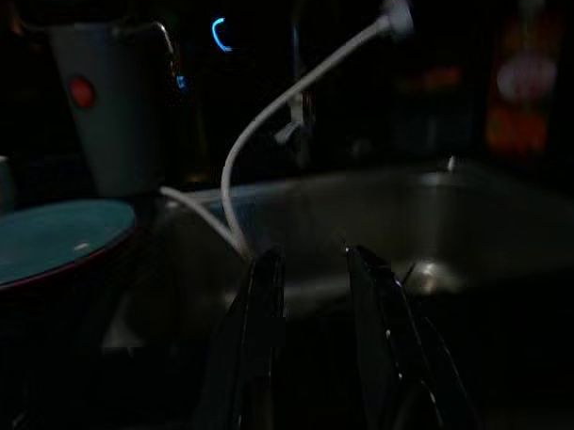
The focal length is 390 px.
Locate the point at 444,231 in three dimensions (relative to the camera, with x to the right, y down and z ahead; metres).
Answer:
(0.277, 0.030, 0.673)

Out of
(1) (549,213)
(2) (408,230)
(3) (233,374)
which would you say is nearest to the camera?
(3) (233,374)

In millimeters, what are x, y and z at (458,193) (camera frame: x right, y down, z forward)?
(292, -37, 648)

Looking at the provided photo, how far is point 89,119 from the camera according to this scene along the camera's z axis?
0.553m

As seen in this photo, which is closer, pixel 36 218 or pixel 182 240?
pixel 36 218

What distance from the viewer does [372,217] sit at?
0.691 metres

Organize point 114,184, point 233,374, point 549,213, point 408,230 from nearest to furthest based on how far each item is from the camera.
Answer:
point 233,374 → point 549,213 → point 114,184 → point 408,230

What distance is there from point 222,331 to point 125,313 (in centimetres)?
32.7

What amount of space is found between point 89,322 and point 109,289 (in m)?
0.058

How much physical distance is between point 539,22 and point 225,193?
1.740 ft

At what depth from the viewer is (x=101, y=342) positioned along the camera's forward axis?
31.1 centimetres

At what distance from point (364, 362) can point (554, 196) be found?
0.530 meters

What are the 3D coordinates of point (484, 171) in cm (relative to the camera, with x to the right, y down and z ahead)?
(32.5, -7.1, 62.5)

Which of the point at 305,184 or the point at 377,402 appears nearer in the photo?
the point at 377,402

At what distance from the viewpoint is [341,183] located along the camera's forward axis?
0.671 meters

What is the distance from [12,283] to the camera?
31.8 centimetres

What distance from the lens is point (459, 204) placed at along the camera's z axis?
0.645m

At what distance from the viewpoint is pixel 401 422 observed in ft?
0.218

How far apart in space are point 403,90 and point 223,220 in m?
0.397

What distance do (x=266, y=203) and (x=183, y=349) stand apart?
412mm

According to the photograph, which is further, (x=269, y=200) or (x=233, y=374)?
(x=269, y=200)

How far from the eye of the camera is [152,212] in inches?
23.19

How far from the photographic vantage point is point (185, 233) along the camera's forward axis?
1.986 ft
